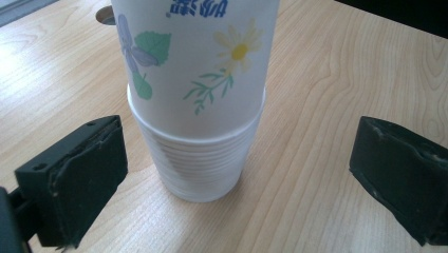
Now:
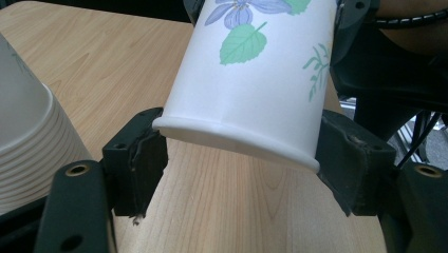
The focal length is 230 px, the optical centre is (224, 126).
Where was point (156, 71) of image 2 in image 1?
[301, 53]
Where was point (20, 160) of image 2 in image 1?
[230, 148]
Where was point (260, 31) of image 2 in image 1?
moved
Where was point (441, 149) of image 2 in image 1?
out of view
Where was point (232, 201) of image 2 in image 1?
[378, 241]
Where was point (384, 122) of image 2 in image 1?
out of view
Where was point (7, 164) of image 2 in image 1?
[220, 150]
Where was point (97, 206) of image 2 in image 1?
on the gripper
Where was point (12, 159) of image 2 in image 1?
[226, 146]
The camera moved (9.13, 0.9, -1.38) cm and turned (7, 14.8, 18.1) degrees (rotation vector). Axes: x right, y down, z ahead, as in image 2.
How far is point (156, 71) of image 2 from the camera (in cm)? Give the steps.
In image 1: (301, 53)
Lens distortion: small
With the camera's turn undone = (301, 53) rotated by (-7, -14.8, -18.1) degrees = (218, 75)
Shift in x = 218 - 156 = 62 px
Pixels from centre = 218 - 224 = -6 px
Depth = (focal length · move right - pixels from centre · move ahead) / shift = (230 · 9.13 - (-6) · (-1.38)) / 62 = (2099.9 - 8.28) / 62 = 2091.62 / 62 = 33.7 cm
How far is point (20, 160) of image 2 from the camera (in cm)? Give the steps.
In image 1: (230, 148)
Lens distortion: small
With the camera's turn undone = (230, 148) rotated by (-7, -14.8, -18.1) degrees = (182, 184)
Shift in x = 182 - 20 = 162 px
Pixels from centre = 182 - 224 = -42 px
Depth = (focal length · move right - pixels from centre · move ahead) / shift = (230 · 9.13 - (-42) · (-1.38)) / 162 = (2099.9 - 57.96) / 162 = 2041.94 / 162 = 12.6 cm
